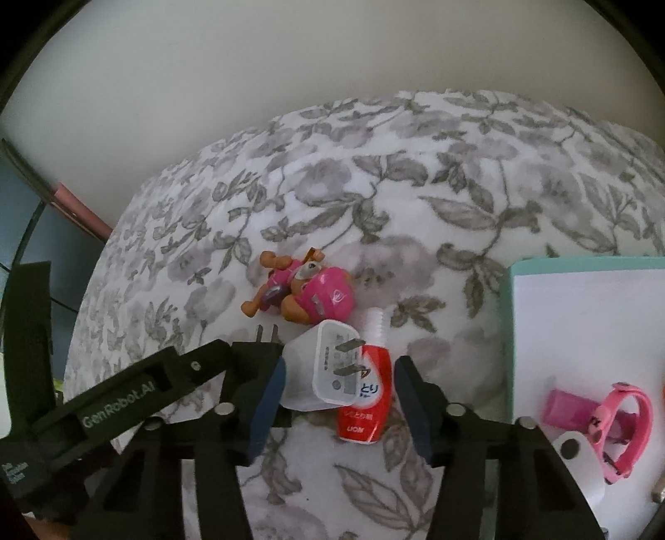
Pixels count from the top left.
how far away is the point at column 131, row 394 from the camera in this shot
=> About 6.5 centimetres.
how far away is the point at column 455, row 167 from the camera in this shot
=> About 16.7 centimetres.
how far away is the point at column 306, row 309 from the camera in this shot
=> About 14.0 centimetres.
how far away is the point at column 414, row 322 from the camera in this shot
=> About 14.4 centimetres.
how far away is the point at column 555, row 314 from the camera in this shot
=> About 10.8 centimetres.
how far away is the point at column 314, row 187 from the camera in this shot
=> About 21.5 centimetres.
